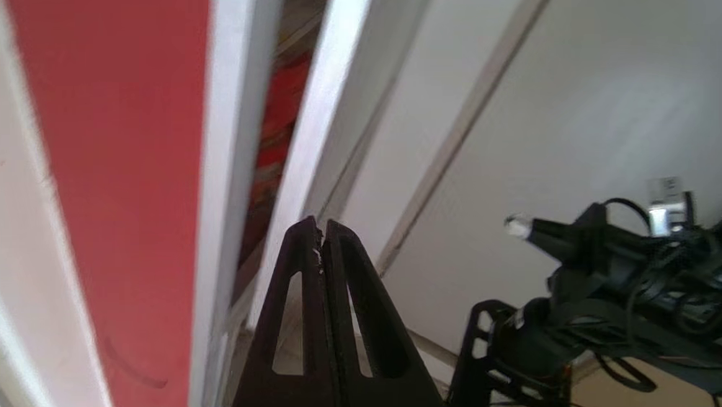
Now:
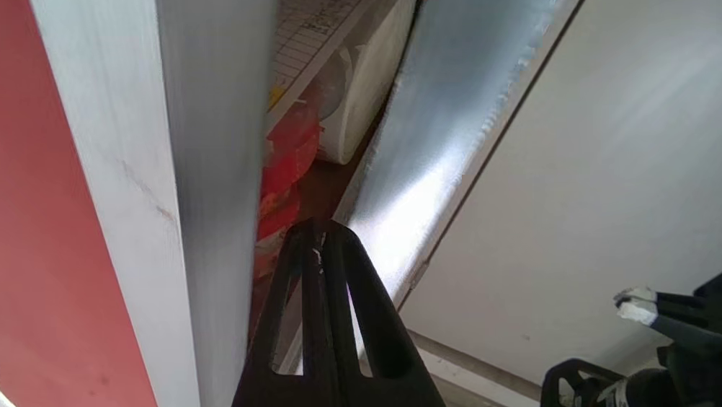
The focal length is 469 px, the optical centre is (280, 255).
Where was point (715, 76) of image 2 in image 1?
[629, 97]
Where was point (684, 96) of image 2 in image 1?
[607, 111]
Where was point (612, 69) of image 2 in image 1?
[554, 84]
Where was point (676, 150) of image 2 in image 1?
[603, 157]
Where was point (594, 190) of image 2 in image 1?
[541, 188]
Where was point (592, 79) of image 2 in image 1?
[539, 91]
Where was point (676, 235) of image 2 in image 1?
hidden
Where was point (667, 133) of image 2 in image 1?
[596, 142]
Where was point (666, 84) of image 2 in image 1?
[594, 100]
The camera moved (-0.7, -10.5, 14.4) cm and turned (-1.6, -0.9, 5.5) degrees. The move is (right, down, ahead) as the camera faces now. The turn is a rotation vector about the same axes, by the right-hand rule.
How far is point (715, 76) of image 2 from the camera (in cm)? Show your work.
Same point in image 1: (629, 97)
Lens distortion: small
With the camera's turn undone = (629, 97) rotated by (1.6, 0.9, -5.5) degrees = (627, 46)
Disparity in x = 627 - 715 = -88 px
Pixels from centre = 627 - 280 = 347 px
Depth = (focal length × move right - pixels from centre × move ahead) / disparity = (469 × (-0.7) - 347 × 14.4) / (-88) = (-328.3 - 4996.8) / (-88) = -5325.1 / (-88) = 60.5 cm
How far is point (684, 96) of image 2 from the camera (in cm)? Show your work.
Same point in image 1: (607, 111)
Lens distortion: small
With the camera's turn undone = (607, 111) rotated by (1.6, 0.9, -5.5) degrees = (605, 63)
Disparity in x = 605 - 684 = -79 px
Pixels from centre = 605 - 280 = 325 px
Depth = (focal length × move right - pixels from centre × move ahead) / disparity = (469 × (-0.7) - 325 × 14.4) / (-79) = (-328.3 - 4680) / (-79) = -5008.3 / (-79) = 63.4 cm
